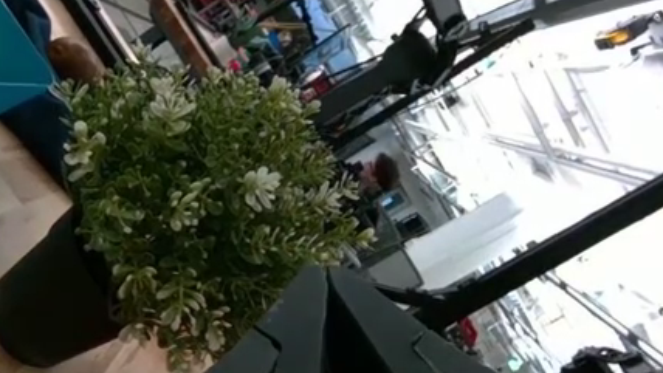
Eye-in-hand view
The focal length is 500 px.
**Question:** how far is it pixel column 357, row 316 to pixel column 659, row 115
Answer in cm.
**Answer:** 383.9 centimetres

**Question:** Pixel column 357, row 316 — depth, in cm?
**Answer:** 7.9 centimetres

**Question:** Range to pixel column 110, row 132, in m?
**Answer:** 0.242 metres

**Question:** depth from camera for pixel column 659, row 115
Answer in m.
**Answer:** 3.309 metres

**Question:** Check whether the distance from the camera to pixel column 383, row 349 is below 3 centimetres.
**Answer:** no

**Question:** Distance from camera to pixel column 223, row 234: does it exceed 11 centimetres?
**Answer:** yes

